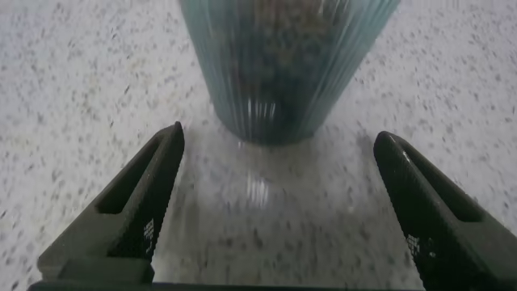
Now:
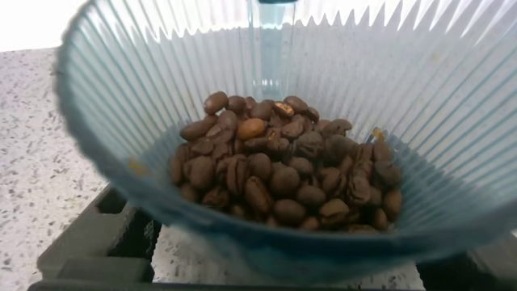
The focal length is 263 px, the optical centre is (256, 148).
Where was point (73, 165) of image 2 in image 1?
[87, 48]
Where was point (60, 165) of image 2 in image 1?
[75, 48]
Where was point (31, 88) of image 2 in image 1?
out of view
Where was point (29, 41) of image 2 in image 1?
out of view
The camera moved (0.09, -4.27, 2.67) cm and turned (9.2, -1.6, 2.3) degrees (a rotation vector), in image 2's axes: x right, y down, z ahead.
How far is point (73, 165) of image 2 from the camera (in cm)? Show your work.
Same point in image 1: (87, 48)
Lens distortion: small
Without the rotation = (87, 48) rotated by (-9.2, 1.6, -2.3) degrees = (101, 101)
Parallax in y = 101 - 165 = -64 px
Pixels from centre = 101 - 148 = -47 px
Depth = (focal length × move down - pixels from centre × move ahead) / parallax = (263 × (-4.27) - (-47) × 2.67) / (-64) = (-1123.01 - (-125.49)) / (-64) = -997.52 / (-64) = 15.6 cm
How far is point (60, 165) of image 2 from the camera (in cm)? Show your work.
Same point in image 1: (75, 48)
Lens distortion: small
Without the rotation = (75, 48) rotated by (-9.2, 1.6, -2.3) degrees = (90, 102)
Parallax in y = 102 - 165 = -63 px
Pixels from centre = 102 - 148 = -46 px
Depth = (focal length × move down - pixels from centre × move ahead) / parallax = (263 × (-4.27) - (-46) × 2.67) / (-63) = (-1123.01 - (-122.82)) / (-63) = -1000.19 / (-63) = 15.9 cm
